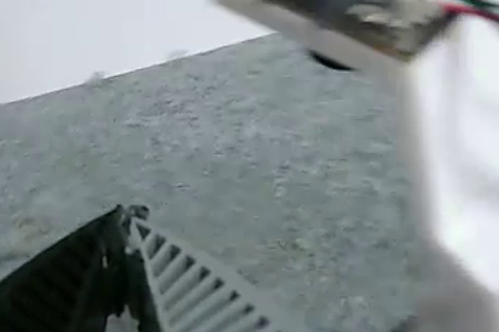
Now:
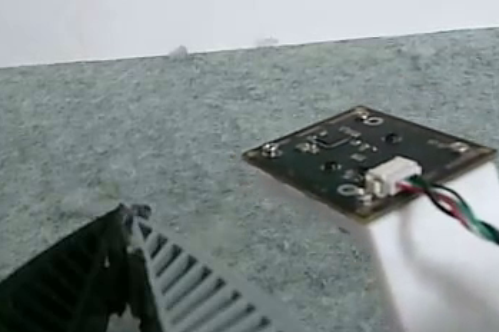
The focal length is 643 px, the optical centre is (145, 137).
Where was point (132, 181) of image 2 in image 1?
[62, 213]
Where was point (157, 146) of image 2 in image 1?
[84, 174]
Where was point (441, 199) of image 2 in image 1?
moved
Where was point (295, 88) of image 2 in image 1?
[209, 94]
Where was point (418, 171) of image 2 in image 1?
moved
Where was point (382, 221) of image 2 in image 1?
moved
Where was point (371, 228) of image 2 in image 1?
moved
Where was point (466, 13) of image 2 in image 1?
out of view
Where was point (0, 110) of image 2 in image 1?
out of view
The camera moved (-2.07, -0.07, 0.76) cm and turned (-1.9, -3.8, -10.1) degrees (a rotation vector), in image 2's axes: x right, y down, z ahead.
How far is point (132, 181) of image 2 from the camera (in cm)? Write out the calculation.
Same point in image 1: (62, 213)
Lens distortion: small
Corrected for the turn = (62, 213) rotated by (1.9, 3.8, 10.1) degrees = (95, 179)
Disparity in x = 95 − 132 = -37 px
Pixels from centre = 95 − 145 = -50 px
Depth = (focal length × move right − pixels from centre × move ahead) / disparity = (643 × (-2.07) − (-50) × 0.76) / (-37) = (-1331.01 − (-38)) / (-37) = -1293.01 / (-37) = 34.9 cm
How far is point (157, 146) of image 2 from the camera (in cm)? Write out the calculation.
Same point in image 1: (84, 174)
Lens distortion: small
Corrected for the turn = (84, 174) rotated by (1.9, 3.8, 10.1) degrees = (123, 145)
Disparity in x = 123 − 157 = -34 px
Pixels from centre = 123 − 145 = -22 px
Depth = (focal length × move right − pixels from centre × move ahead) / disparity = (643 × (-2.07) − (-22) × 0.76) / (-34) = (-1331.01 − (-16.72)) / (-34) = -1314.29 / (-34) = 38.7 cm
